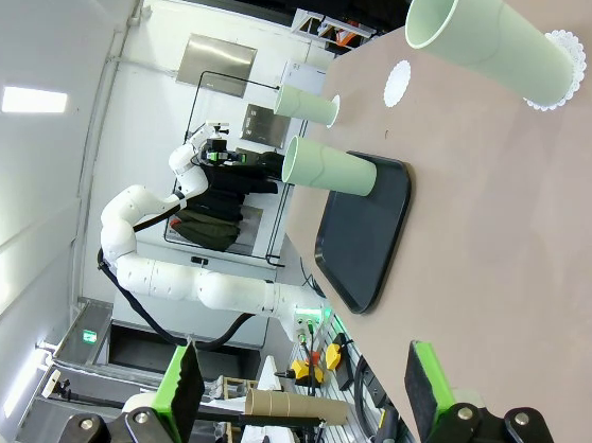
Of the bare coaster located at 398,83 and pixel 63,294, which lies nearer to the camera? the bare coaster located at 398,83
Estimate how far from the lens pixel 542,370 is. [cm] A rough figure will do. 27 cm
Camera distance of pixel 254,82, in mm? 4211 mm
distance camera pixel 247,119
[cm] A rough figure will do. 429 cm
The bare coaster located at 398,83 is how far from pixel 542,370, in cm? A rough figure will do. 56 cm
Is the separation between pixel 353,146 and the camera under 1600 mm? yes
